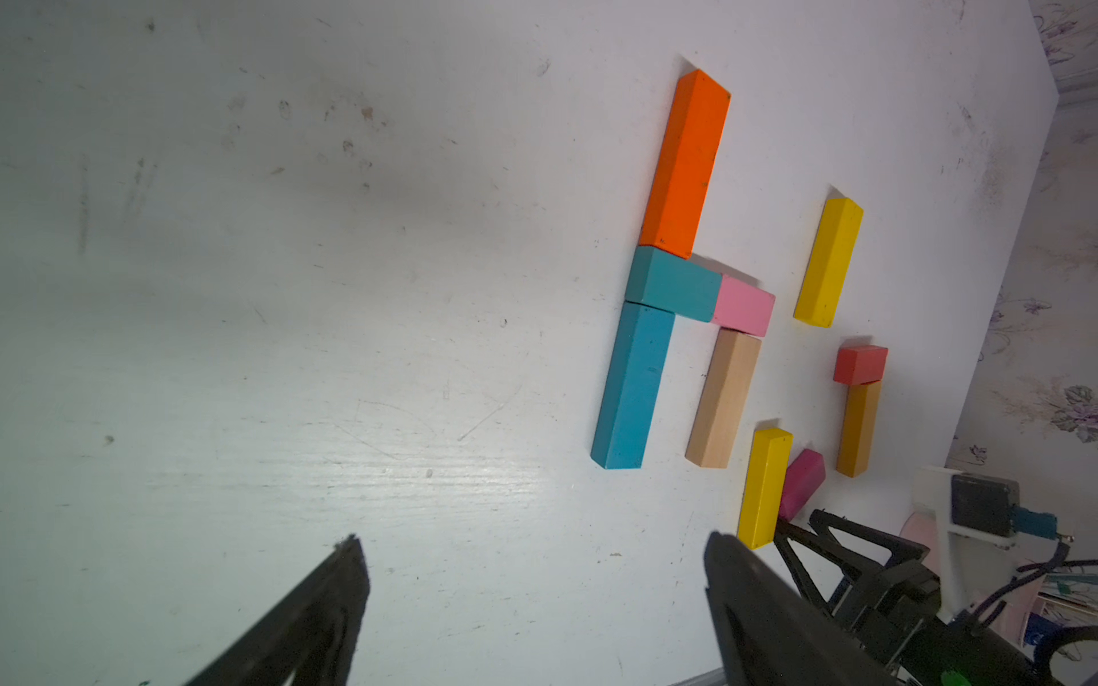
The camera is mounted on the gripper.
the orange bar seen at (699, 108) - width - 31 mm.
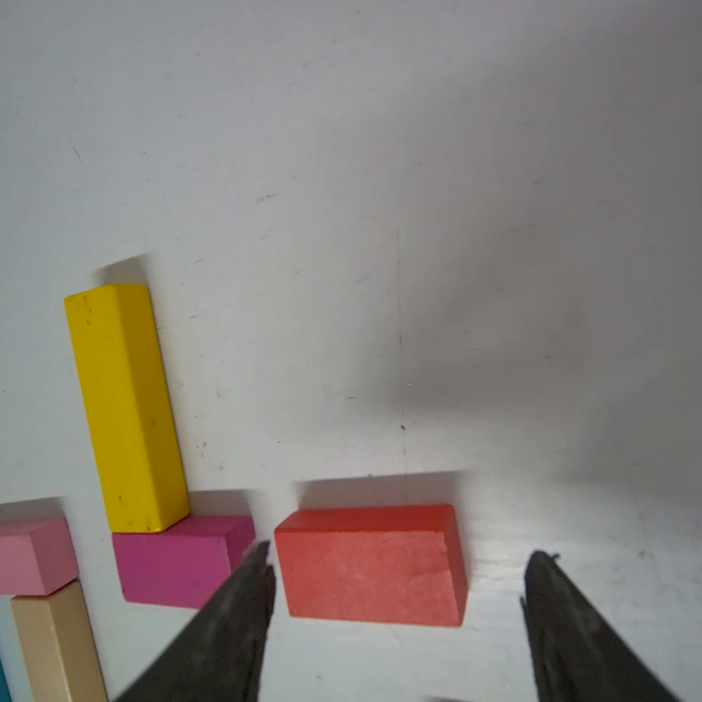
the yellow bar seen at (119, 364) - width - 33 mm.
